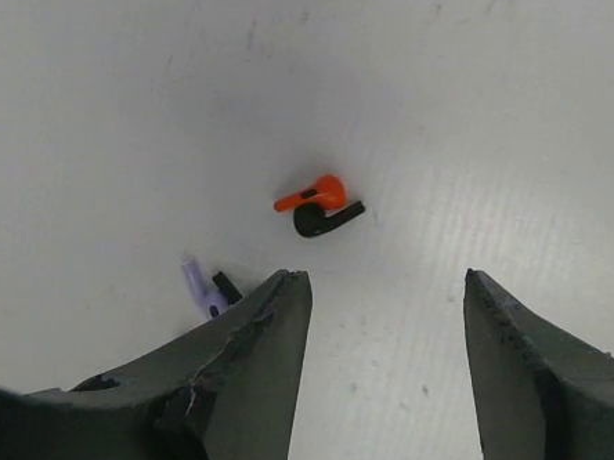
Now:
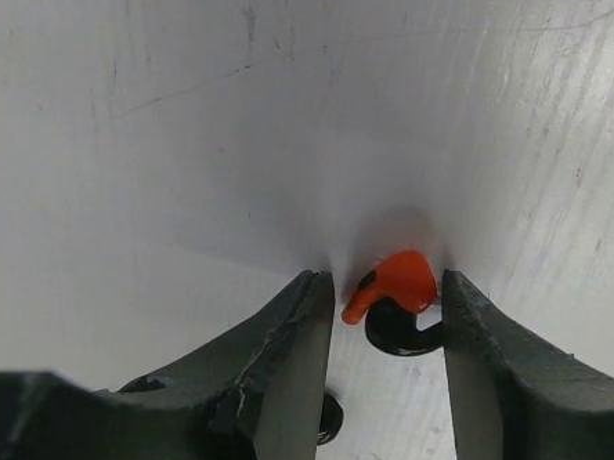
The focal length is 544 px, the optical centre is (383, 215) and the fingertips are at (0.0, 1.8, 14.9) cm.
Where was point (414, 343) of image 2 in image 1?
[324, 222]
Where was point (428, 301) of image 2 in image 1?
[340, 204]
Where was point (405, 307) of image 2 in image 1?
[323, 203]
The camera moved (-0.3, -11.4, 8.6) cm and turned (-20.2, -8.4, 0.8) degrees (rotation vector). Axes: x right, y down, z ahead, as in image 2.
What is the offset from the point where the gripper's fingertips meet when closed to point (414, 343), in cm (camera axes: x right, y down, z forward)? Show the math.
Same point in image 1: (324, 222)
Lens distortion: small
Corrected for the turn = (324, 222) rotated by (20.2, 8.4, -0.8) degrees = (402, 23)
Shift in y = 23 - 343 = -320 px
Pixels from centre = 23 - 215 = -192 px
Depth = (focal length * move down - pixels from centre * move ahead) / shift = (544 * (-11.4) - (-192) * 8.6) / (-320) = (-6201.6 - (-1651.2)) / (-320) = -4550.4 / (-320) = 14.2 cm
Right of the camera = (x - centre x) * depth / focal length = (414 - 383) * 14.2 / 544 = 0.8 cm
Down from the camera = (y - centre y) * depth / focal length = (343 - 215) * 14.2 / 544 = 3.3 cm
Offset = (right, down, depth) - fingertips = (0.8, 3.3, 14.2) - (0.0, 1.8, 14.9) = (0.8, 1.5, -0.7) cm
Would the fingertips close on that exact spot? yes
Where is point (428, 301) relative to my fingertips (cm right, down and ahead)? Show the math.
Same point in image 1: (340, 204)
Lens distortion: small
Corrected for the turn = (340, 204) rotated by (20.2, 8.4, -0.8) degrees = (419, 2)
Shift in y = 2 - 301 = -299 px
Pixels from centre = 2 - 215 = -213 px
Depth = (focal length * move down - pixels from centre * move ahead) / shift = (544 * (-11.4) - (-213) * 8.6) / (-299) = (-6201.6 - (-1831.8)) / (-299) = -4369.8 / (-299) = 14.6 cm
Right of the camera = (x - centre x) * depth / focal length = (428 - 383) * 14.6 / 544 = 1.2 cm
Down from the camera = (y - centre y) * depth / focal length = (301 - 215) * 14.6 / 544 = 2.3 cm
Offset = (right, down, depth) - fingertips = (1.2, 2.3, 14.6) - (0.0, 1.8, 14.9) = (1.2, 0.5, -0.3) cm
Would the fingertips close on that exact spot? yes
